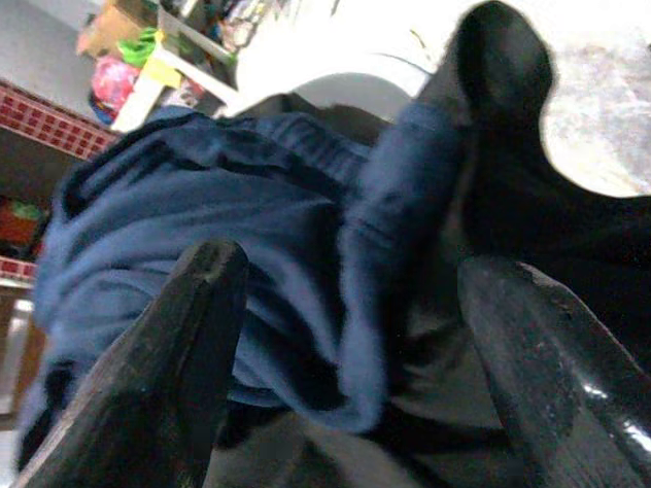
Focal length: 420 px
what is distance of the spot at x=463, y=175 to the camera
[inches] 5.3 in
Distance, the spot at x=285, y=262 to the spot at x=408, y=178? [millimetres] 49 mm
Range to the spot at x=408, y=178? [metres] 0.130 m
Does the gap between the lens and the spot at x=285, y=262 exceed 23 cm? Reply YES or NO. NO
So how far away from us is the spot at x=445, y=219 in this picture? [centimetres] 13.0 cm
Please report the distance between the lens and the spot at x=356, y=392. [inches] 4.7 in
